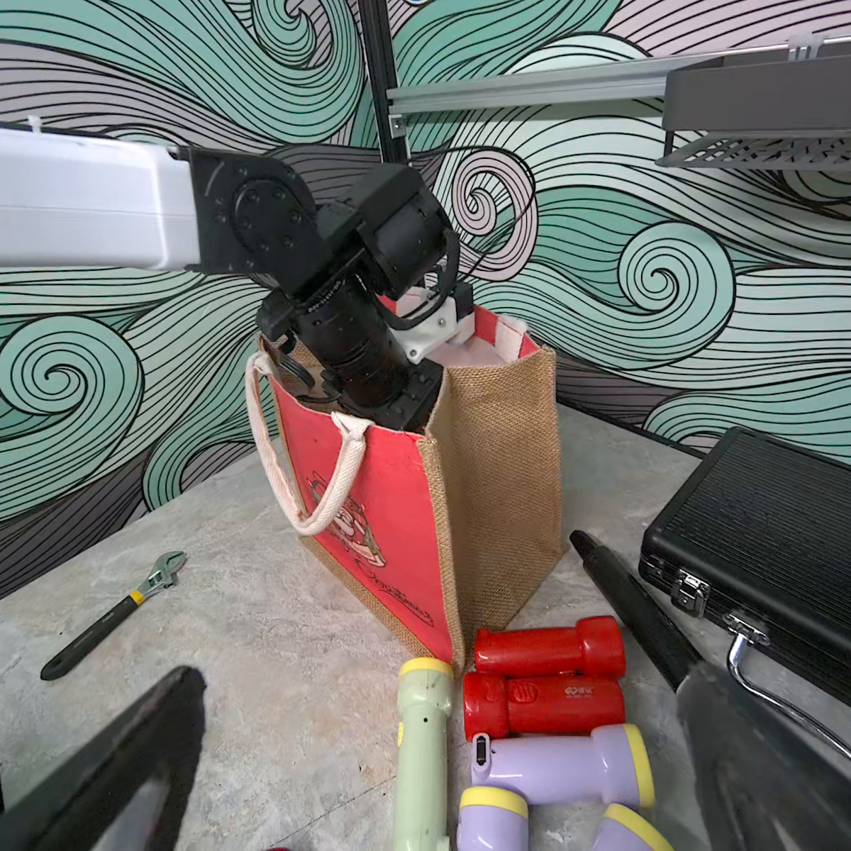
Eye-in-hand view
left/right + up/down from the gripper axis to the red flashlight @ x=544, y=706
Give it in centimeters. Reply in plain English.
To line the gripper up with the red flashlight @ x=544, y=706 in its own frame, it should move 8.6 centimeters to the right and 25.9 centimeters down.

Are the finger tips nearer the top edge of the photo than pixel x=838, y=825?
Yes.

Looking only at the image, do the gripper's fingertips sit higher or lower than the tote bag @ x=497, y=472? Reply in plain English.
In the image, the gripper's fingertips appear lower than the tote bag @ x=497, y=472.

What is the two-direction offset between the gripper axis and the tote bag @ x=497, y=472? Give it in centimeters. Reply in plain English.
The in-plane displacement from the gripper axis to the tote bag @ x=497, y=472 amounts to 5.5 centimeters to the right and 13.4 centimeters down.

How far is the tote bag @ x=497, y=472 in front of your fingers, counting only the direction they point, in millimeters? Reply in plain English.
Measured along the approach axis, the fingertips are short of the tote bag @ x=497, y=472 by 290 millimeters.

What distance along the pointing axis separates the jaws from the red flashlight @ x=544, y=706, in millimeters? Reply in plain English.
The approach depth from the fingertips to the red flashlight @ x=544, y=706 is about 175 millimeters.

